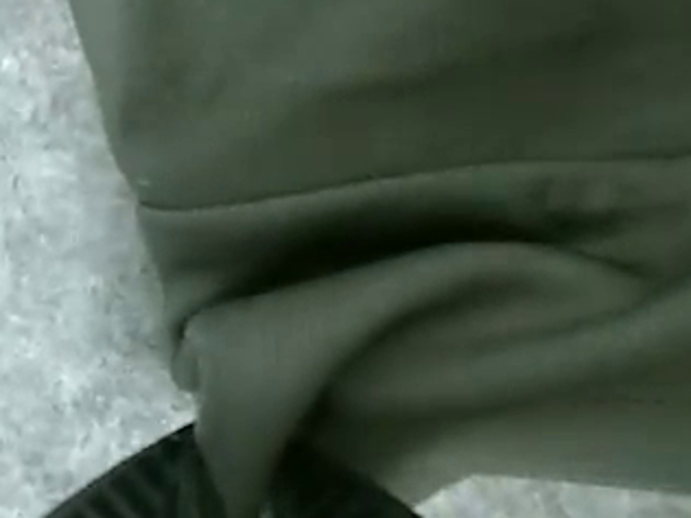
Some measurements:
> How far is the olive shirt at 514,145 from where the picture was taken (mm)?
122 mm
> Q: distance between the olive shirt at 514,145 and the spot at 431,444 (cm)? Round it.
4 cm
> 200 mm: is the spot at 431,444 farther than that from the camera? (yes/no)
No
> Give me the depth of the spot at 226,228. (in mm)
121 mm
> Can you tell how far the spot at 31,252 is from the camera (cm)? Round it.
13 cm
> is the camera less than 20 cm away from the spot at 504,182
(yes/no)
Yes
